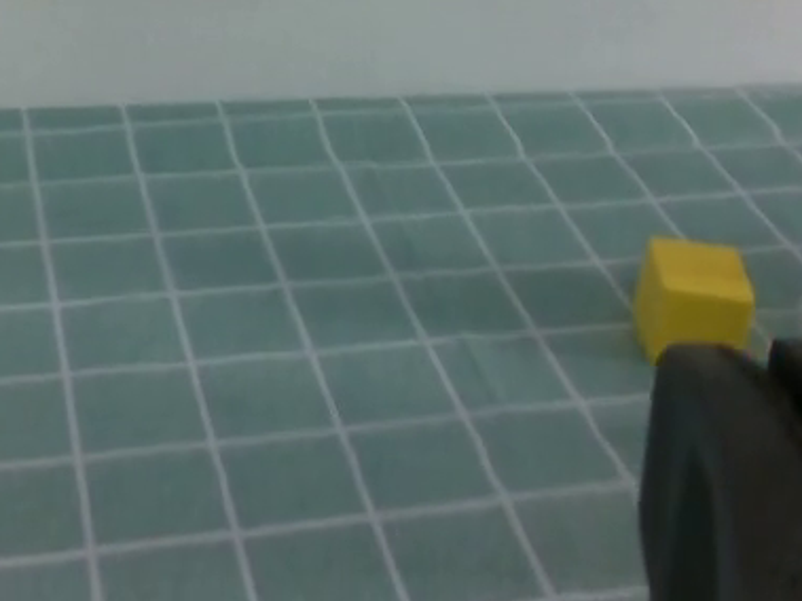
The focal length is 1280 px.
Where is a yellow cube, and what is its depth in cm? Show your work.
Pixel: (695, 297)
Edge pixels: (633, 299), (754, 299)
Span in pixels = 754 − 633 = 121 px
Actual span ≈ 5.0 cm
Distance = focal length × actual span / span in pixels = 1280 × 5.0 / 121 = 52.9 cm
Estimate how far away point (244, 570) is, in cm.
41.9
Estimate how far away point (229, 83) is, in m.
0.671
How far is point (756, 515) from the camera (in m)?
0.084
